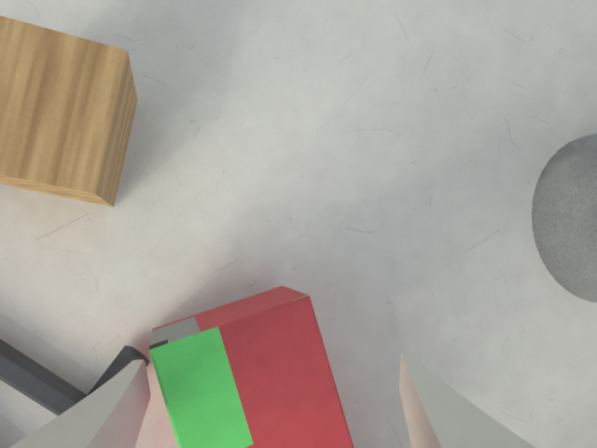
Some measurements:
the hex key at pixel column 49, row 383 vs the block at pixel column 63, row 113, which is further away
hex key
Say the depth of the box at pixel column 250, row 376. Answer in inches. Roughly is fine. Number only.
6
depth from camera for the spot at column 448, row 214
Answer in inches. Roughly is fine. Number only.
8
For this image, determine the depth of the spot at column 480, row 140. Answer in inches. Roughly is fine. Number only.
8
So how far away from us is the spot at column 255, row 250 in this picture? Answer in inches. Roughly is fine. Number only.
7
How far away from the viewer does the spot at column 223, row 14 sit? Answer in inches. Roughly is fine. Number only.
7
Guess how far the spot at column 229, row 76 is from the lens. Answer in inches. Roughly is fine. Number only.
7
For the log: distance between the block at pixel column 63, row 113 and the hex key at pixel column 49, row 383? Answer in inches. Roughly is fine. Number only.
3
